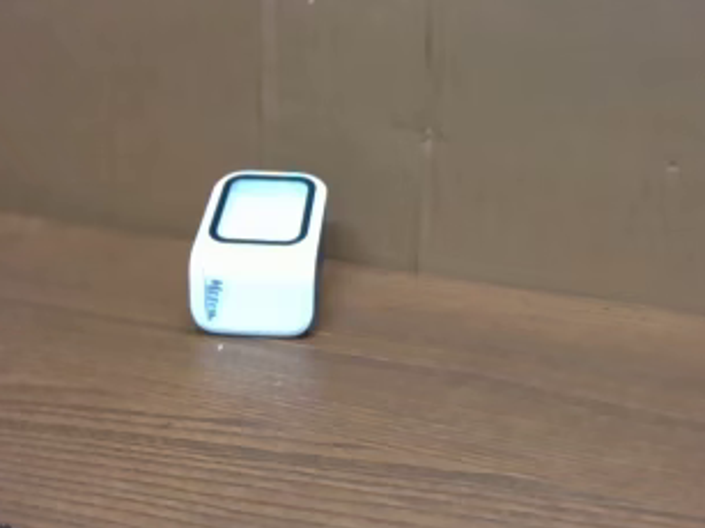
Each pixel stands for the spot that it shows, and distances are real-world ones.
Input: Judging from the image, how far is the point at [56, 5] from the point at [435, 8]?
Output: I'd say 35.2cm.
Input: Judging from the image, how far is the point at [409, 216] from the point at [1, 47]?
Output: I'd say 42.8cm.
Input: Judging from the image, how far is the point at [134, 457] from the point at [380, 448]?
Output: I'd say 13.6cm.
